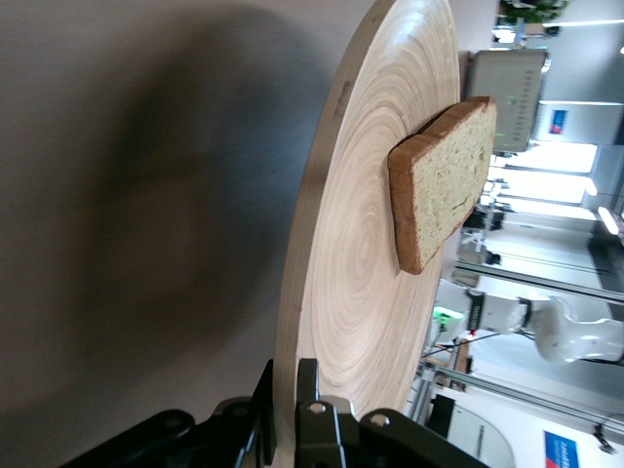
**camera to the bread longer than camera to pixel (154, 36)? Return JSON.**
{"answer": true}

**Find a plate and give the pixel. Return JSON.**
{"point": [361, 253]}

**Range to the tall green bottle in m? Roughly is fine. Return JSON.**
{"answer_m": null}

